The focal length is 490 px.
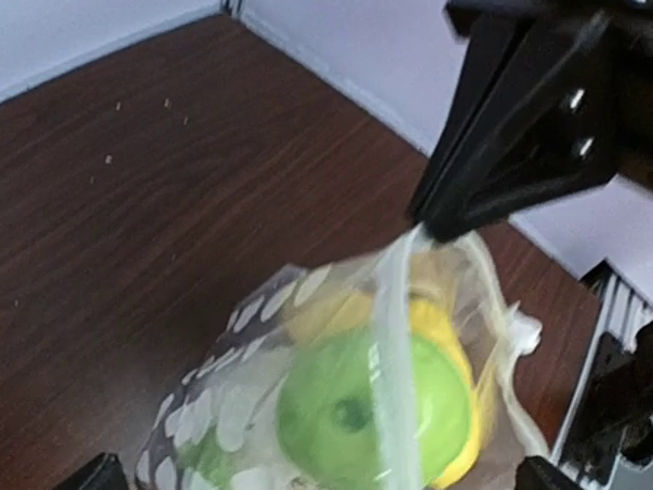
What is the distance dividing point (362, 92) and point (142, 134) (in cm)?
32.7

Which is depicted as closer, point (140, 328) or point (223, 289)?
point (140, 328)

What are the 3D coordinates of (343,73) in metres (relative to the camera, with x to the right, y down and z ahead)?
(0.025, -0.253, 0.695)

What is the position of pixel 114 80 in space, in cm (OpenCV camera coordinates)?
(-25.9, -20.0, 54.0)

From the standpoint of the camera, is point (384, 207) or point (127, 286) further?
point (384, 207)

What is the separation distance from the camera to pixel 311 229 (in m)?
0.502

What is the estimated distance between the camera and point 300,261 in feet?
1.562

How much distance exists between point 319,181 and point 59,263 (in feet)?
0.954

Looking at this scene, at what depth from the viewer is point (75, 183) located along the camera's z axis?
442mm

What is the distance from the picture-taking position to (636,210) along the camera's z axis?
0.565 m

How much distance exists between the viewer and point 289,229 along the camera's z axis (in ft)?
1.620

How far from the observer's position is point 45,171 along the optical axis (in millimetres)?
438

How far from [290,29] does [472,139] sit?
650 mm

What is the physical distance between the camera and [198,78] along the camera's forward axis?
0.587 m

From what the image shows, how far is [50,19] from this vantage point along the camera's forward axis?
481 mm

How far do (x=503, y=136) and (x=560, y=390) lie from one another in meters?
0.448

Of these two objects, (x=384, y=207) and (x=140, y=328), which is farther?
(x=384, y=207)
